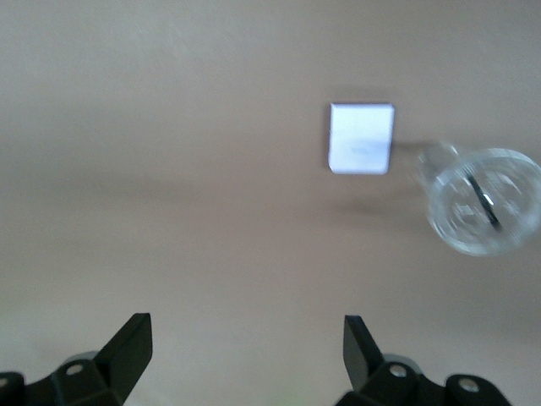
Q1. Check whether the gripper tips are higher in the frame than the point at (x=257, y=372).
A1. Yes

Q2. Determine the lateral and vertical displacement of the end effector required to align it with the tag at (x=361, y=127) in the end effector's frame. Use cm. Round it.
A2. Right: 13 cm, up: 13 cm

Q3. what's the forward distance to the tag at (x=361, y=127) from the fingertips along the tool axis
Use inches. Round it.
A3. 10 in

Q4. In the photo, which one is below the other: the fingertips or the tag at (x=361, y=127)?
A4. The fingertips

